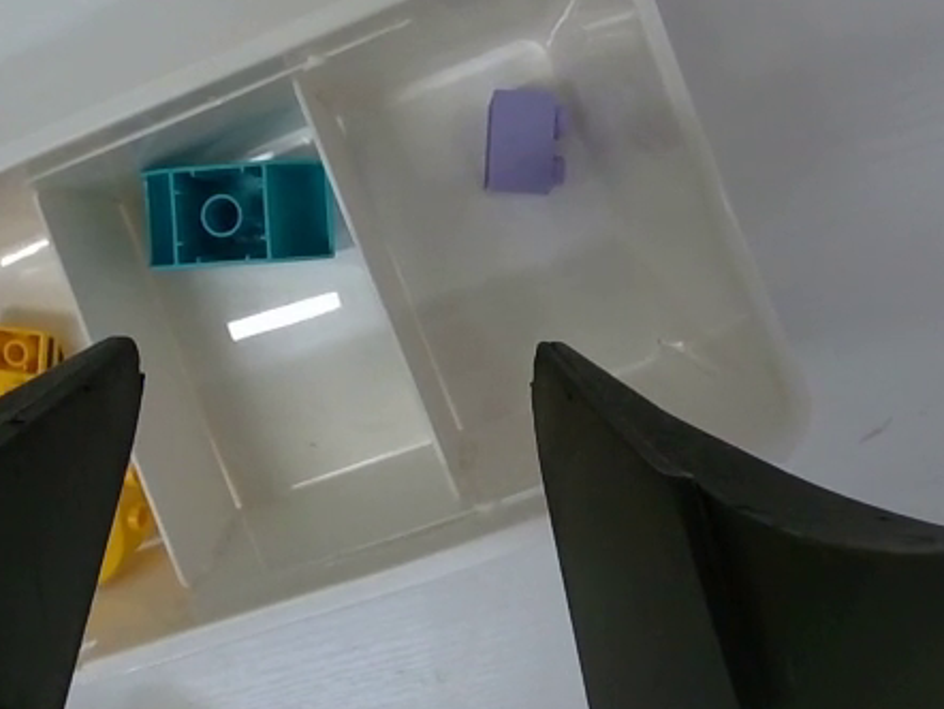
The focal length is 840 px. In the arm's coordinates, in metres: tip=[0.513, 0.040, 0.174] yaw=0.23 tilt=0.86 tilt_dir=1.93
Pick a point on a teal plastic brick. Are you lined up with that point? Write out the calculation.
Teal plastic brick: at (244, 210)
Where the gripper would land if lowered vertically: (397, 310)
Offset right in the picture ~ -0.050 m
Offset up in the picture ~ 0.029 m
Picture right, in the arm's axes = (cos(yaw), sin(yaw)) = (cos(0.23), sin(0.23)) = (0.974, 0.228)
Picture up, in the arm's axes = (-sin(yaw), cos(yaw)) = (-0.228, 0.974)
Move = offset right * picture right + offset up * picture up = -0.050 * (0.974, 0.228) + 0.029 * (-0.228, 0.974) = (-0.055, 0.017) m
Goal = tip + move = (0.513, 0.040) + (-0.055, 0.017) = (0.458, 0.057) m
Length of the move = sqrt((-0.055)**2 + 0.017**2) = 0.058 m
Lined up (within 0.02 m)? 0.058 >= 0.02, so no
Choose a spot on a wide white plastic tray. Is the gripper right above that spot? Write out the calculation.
Wide white plastic tray: at (342, 445)
Where the gripper would land if lowered vertically: (397, 310)
Offset right in the picture ~ -0.027 m
Offset up in the picture ~ -0.054 m
Picture right, in the arm's axes = (cos(yaw), sin(yaw)) = (cos(0.23), sin(0.23)) = (0.974, 0.228)
Picture up, in the arm's axes = (-sin(yaw), cos(yaw)) = (-0.228, 0.974)
Move = offset right * picture right + offset up * picture up = -0.027 * (0.974, 0.228) + (-0.054) * (-0.228, 0.974) = (-0.014, -0.059) m
Goal = tip + move = (0.513, 0.040) + (-0.014, -0.059) = (0.499, -0.019) m
Length of the move = sqrt((-0.014)**2 + (-0.059)**2) = 0.061 m
Lined up (within 0.02 m)? 0.061 >= 0.02, so no
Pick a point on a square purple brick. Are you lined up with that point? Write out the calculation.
Square purple brick: at (524, 163)
Where the gripper would land if lowered vertically: (397, 310)
Offset right in the picture ~ 0.036 m
Offset up in the picture ~ 0.044 m
Picture right, in the arm's axes = (cos(yaw), sin(yaw)) = (cos(0.23), sin(0.23)) = (0.974, 0.228)
Picture up, in the arm's axes = (-sin(yaw), cos(yaw)) = (-0.228, 0.974)
Move = offset right * picture right + offset up * picture up = 0.036 * (0.974, 0.228) + 0.044 * (-0.228, 0.974) = (0.025, 0.051) m
Goal = tip + move = (0.513, 0.040) + (0.025, 0.051) = (0.538, 0.091) m
Length of the move = sqrt(0.025**2 + 0.051**2) = 0.057 m
Lined up (within 0.02 m)? 0.057 >= 0.02, so no
